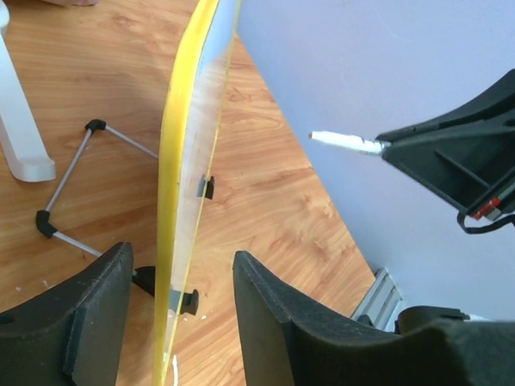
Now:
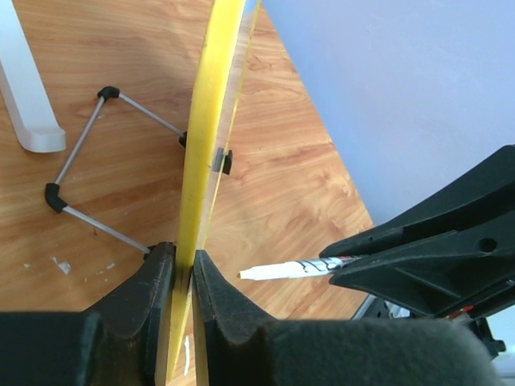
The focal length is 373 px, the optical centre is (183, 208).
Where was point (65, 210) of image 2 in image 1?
[55, 235]
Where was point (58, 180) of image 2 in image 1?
[48, 207]
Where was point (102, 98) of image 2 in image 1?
[89, 130]
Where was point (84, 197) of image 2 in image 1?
[74, 223]
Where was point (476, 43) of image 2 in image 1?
[437, 73]
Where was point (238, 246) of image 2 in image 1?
[223, 268]
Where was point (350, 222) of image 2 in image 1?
[333, 242]
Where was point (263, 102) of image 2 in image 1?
[243, 131]
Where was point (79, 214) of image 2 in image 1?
[69, 239]
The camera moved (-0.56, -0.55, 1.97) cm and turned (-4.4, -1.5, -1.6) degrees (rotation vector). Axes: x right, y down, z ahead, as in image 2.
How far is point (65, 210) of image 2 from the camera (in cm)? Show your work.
Same point in image 1: (55, 235)
Lens distortion: small
Without the rotation = (55, 235) rotated by (4.4, 1.5, 1.6) degrees = (66, 203)
Disparity in y = 203 - 210 = -7 px, too small to triangulate
Estimated depth ~ 30.3 cm
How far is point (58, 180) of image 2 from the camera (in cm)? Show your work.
Same point in image 1: (48, 207)
Lens distortion: small
Without the rotation = (48, 207) rotated by (4.4, 1.5, 1.6) degrees = (59, 175)
Disparity in y = 175 - 180 = -5 px, too small to triangulate
Estimated depth ~ 31.0 cm
